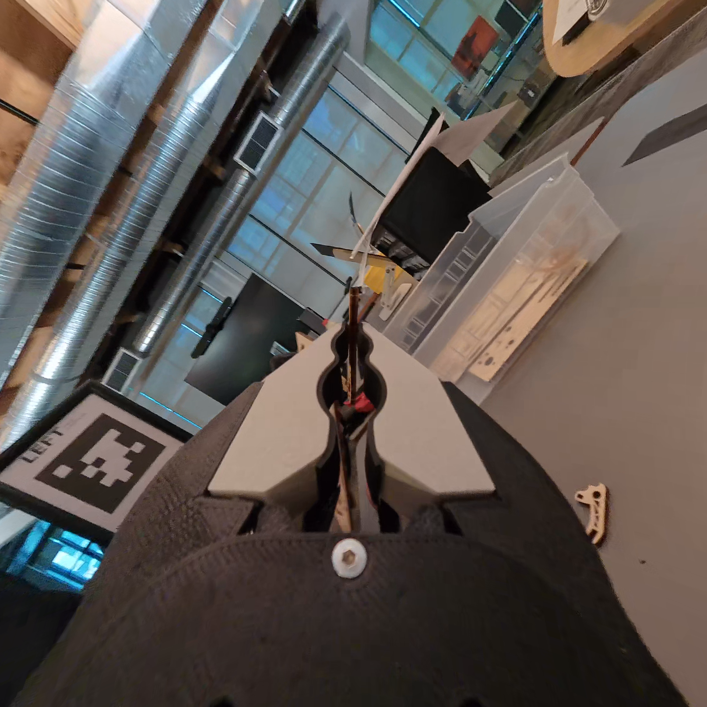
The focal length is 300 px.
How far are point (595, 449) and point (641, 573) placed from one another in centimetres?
7.3

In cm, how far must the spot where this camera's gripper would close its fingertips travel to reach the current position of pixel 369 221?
525.6

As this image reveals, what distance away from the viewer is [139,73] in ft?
6.71

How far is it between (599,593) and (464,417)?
41mm

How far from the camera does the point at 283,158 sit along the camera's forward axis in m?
4.69

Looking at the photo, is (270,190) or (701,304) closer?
(701,304)

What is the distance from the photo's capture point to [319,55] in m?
3.74

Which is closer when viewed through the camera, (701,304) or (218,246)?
(701,304)

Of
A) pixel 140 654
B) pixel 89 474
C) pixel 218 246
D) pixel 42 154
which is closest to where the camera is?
pixel 140 654

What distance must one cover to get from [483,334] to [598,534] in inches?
7.60

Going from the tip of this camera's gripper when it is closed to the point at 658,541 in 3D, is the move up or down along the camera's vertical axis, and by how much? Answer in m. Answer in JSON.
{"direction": "down", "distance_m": 0.109}

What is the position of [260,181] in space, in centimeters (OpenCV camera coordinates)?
(-142.2, -263.7, 455.3)

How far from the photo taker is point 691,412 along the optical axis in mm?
169

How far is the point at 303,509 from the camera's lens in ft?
0.24

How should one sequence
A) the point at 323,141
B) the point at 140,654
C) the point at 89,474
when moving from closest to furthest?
the point at 140,654, the point at 89,474, the point at 323,141

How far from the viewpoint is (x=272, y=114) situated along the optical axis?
384.1 cm

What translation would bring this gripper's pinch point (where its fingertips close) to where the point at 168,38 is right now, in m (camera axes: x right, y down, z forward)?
(-1.293, -2.189, 1.920)

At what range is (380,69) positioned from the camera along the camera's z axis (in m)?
4.17

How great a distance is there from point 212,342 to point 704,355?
13.526ft

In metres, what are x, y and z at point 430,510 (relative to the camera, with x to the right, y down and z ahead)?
(0.015, 0.032, 0.060)

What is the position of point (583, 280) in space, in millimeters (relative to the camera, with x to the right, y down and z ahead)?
(243, -77, 313)

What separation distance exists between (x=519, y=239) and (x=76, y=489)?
850 mm

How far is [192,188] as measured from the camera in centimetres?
387.1

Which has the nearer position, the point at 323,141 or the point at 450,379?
the point at 450,379

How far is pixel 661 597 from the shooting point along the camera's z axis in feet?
0.45

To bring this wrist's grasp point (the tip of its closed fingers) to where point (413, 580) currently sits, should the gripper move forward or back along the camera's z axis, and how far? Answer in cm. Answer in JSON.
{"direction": "back", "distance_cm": 10.6}

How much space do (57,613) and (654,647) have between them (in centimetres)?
45.9
